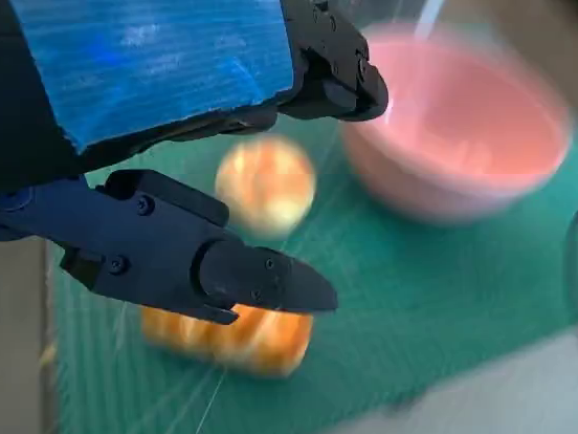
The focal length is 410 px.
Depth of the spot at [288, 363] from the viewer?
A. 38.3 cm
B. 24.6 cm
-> B. 24.6 cm
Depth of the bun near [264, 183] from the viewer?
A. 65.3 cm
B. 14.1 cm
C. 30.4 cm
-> C. 30.4 cm
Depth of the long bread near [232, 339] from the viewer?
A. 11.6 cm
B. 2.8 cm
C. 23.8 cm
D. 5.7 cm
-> C. 23.8 cm
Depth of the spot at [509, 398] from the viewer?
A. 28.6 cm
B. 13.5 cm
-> A. 28.6 cm
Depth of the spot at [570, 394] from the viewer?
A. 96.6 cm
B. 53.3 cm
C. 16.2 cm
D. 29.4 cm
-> D. 29.4 cm
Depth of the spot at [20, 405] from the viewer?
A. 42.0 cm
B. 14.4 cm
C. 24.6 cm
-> C. 24.6 cm
